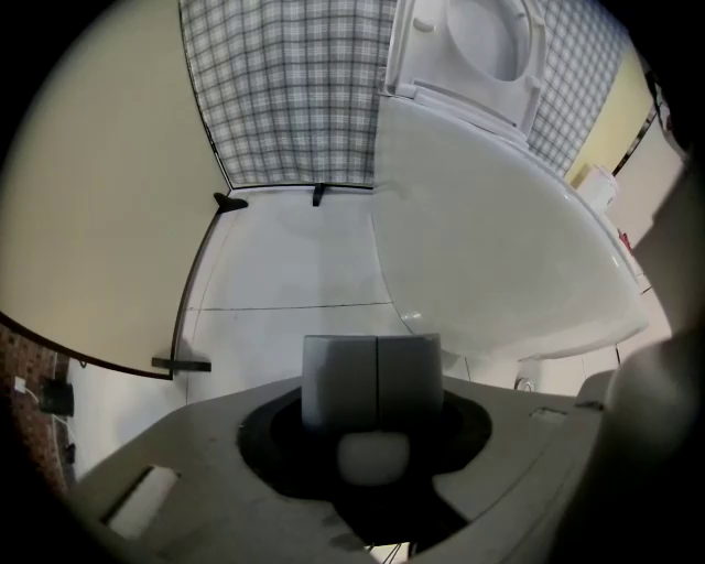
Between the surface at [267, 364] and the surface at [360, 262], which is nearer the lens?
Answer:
The surface at [267, 364]
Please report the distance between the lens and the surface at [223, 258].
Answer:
About 0.510 meters
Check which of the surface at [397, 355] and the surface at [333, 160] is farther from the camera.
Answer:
The surface at [333, 160]
